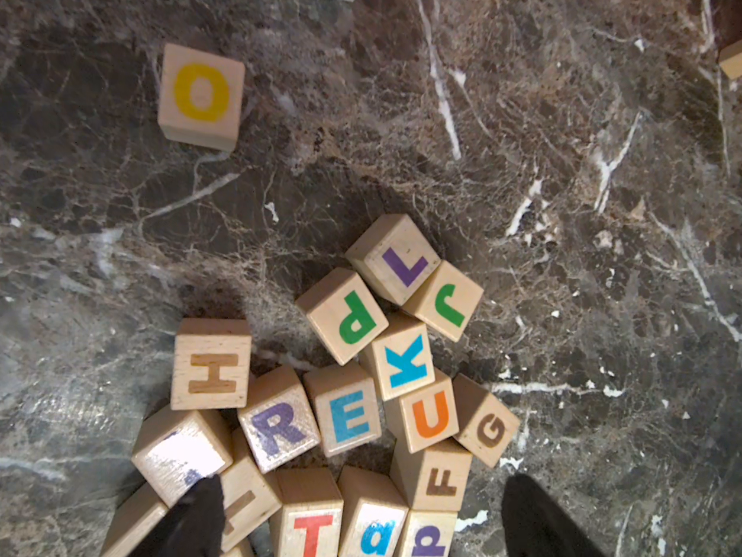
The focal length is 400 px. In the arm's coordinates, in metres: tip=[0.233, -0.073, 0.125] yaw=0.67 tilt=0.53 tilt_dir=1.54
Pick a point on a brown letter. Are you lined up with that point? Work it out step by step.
Brown letter: pixel (214, 385)
Going straight down, the gripper lands at: (276, 357)
Error right in the picture ~ -0.031 m
Error up in the picture ~ 0.000 m
Picture right, in the arm's axes = (cos(yaw), sin(yaw)) = (cos(0.67), sin(0.67)) = (0.784, 0.621)
Picture up, in the arm's axes = (-sin(yaw), cos(yaw)) = (-0.621, 0.784)
Move = error right * picture right + error up * picture up = -0.031 * (0.784, 0.621) + 0.000 * (-0.621, 0.784) = (-0.024, -0.019) m
Goal = tip + move = (0.233, -0.073) + (-0.024, -0.019) = (0.209, -0.092) m
Distance to move = sqrt((-0.024)**2 + (-0.019)**2) = 0.031 m
Lined up (within 0.02 m)? 0.031 >= 0.02, so no
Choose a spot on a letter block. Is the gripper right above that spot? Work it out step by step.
Letter block: pixel (340, 309)
Going straight down, the gripper lands at: (276, 357)
Error right in the picture ~ 0.024 m
Error up in the picture ~ 0.027 m
Picture right, in the arm's axes = (cos(yaw), sin(yaw)) = (cos(0.67), sin(0.67)) = (0.784, 0.621)
Picture up, in the arm's axes = (-sin(yaw), cos(yaw)) = (-0.621, 0.784)
Move = error right * picture right + error up * picture up = 0.024 * (0.784, 0.621) + 0.027 * (-0.621, 0.784) = (0.002, 0.036) m
Goal = tip + move = (0.233, -0.073) + (0.002, 0.036) = (0.235, -0.037) m
Distance to move = sqrt(0.002**2 + 0.036**2) = 0.036 m
Lined up (within 0.02 m)? 0.036 >= 0.02, so no
